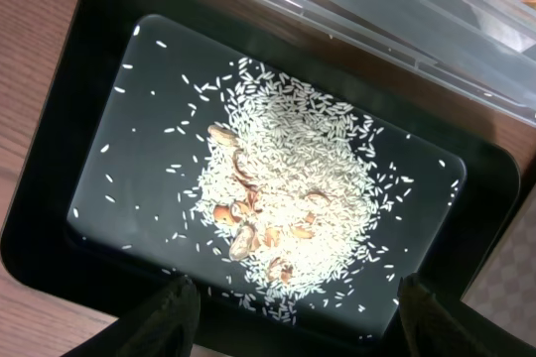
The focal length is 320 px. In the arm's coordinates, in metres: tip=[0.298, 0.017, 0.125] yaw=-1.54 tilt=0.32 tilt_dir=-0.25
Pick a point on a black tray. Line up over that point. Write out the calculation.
Black tray: at (51, 263)
Where the gripper would land: (276, 201)
Error right in the picture: about -0.144 m
Error up in the picture: about -0.037 m
Picture right, in the arm's axes = (cos(yaw), sin(yaw)) = (cos(-1.54), sin(-1.54)) = (0.031, -1.000)
Picture up, in the arm's axes = (-sin(yaw), cos(yaw)) = (1.000, 0.031)
Move = error right * picture right + error up * picture up = -0.144 * (0.031, -1.000) + (-0.037) * (1.000, 0.031) = (-0.041, 0.143) m
Goal = tip + move = (0.298, 0.017) + (-0.041, 0.143) = (0.257, 0.160) m
Distance to move = sqrt((-0.041)^2 + 0.143^2) = 0.149 m
Already lined up (within 0.02 m)? 0.149 >= 0.02, so no
